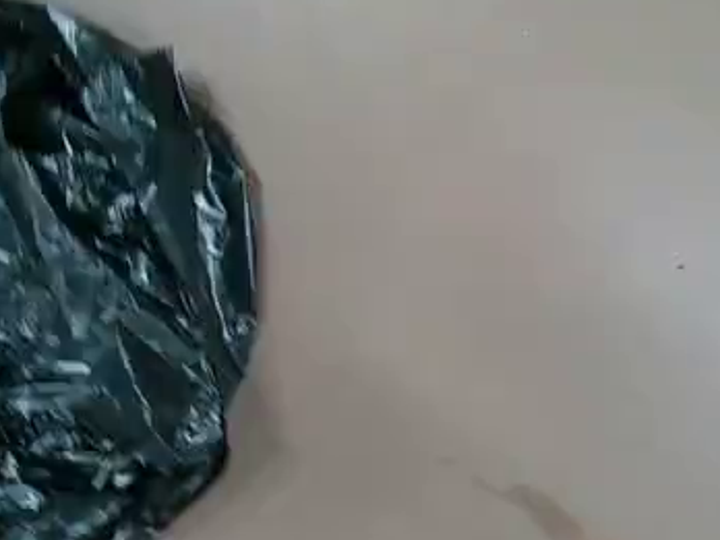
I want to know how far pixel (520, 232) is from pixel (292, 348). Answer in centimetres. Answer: approx. 16.3 cm
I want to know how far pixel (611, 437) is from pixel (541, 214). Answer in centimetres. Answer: approx. 16.1 cm
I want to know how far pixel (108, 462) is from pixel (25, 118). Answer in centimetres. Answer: approx. 23.9 cm
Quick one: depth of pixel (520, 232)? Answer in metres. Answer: approx. 0.501 m
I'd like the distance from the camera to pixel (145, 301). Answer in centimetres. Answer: approx. 42.3 cm
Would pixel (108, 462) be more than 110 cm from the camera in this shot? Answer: no
